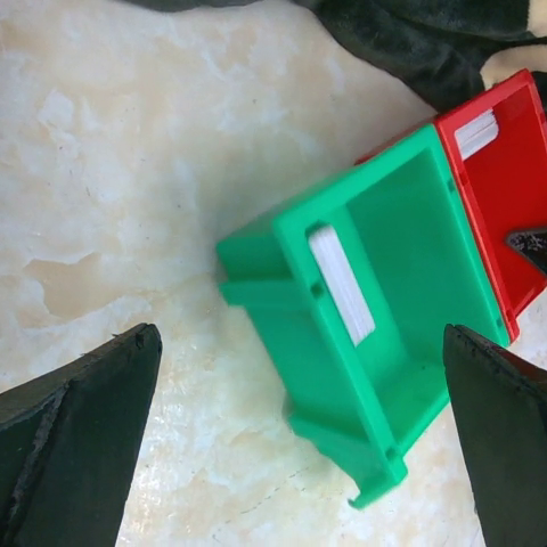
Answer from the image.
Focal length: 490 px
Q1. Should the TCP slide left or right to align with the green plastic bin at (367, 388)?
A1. right

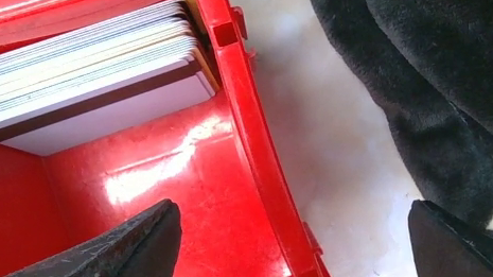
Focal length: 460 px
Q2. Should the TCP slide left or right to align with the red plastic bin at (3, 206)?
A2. left

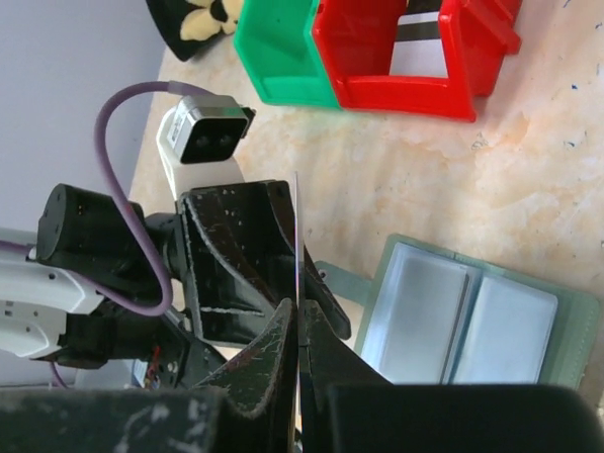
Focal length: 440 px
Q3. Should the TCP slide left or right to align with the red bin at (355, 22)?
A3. right

